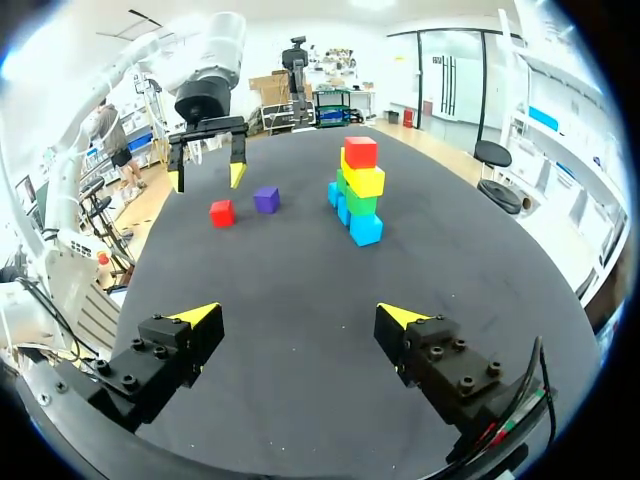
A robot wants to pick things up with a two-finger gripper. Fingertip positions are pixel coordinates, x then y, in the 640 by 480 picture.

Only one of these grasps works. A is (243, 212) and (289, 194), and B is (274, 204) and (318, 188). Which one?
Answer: A

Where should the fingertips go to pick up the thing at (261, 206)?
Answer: [[252, 208], [283, 200]]

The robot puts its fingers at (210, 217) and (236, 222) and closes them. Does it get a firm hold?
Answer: Yes

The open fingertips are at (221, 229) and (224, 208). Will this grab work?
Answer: Yes

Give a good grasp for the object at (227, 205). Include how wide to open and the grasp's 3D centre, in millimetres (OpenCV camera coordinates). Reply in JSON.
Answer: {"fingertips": [[208, 220], [240, 214]], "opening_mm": 54, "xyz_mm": [-128, -24, 313]}

